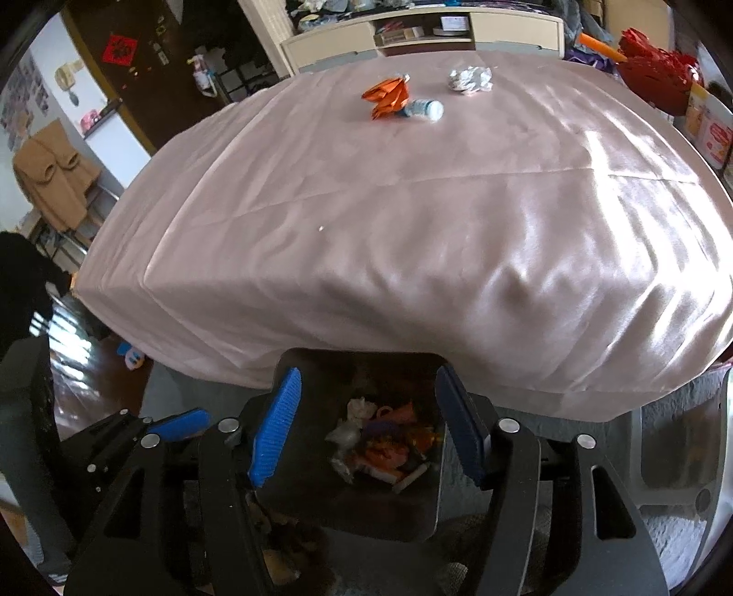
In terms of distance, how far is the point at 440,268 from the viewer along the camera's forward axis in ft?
0.444

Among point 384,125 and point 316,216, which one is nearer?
point 316,216

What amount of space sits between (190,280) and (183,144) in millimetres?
491

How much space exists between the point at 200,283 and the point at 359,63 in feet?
1.620

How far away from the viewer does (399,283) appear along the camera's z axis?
14.2 centimetres

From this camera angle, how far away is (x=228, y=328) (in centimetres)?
25.9

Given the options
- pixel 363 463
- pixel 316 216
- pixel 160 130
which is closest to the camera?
pixel 316 216

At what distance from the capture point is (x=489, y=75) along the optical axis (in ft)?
0.703

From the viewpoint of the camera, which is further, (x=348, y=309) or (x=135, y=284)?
(x=135, y=284)

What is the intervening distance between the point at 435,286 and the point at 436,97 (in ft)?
0.769

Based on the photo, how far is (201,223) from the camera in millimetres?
222

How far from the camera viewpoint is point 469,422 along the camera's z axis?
0.077m

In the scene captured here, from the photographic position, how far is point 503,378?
8.83 inches

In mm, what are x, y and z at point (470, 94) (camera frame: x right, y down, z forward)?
(112, -222, 228)

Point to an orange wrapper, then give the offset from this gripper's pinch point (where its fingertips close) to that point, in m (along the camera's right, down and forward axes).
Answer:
[386,96], offset (0.018, -0.228, 0.084)

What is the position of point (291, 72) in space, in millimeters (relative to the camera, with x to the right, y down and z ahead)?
(-415, -1267, 1143)

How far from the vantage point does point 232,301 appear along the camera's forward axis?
19.3 cm

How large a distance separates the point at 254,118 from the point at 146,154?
1.658 m
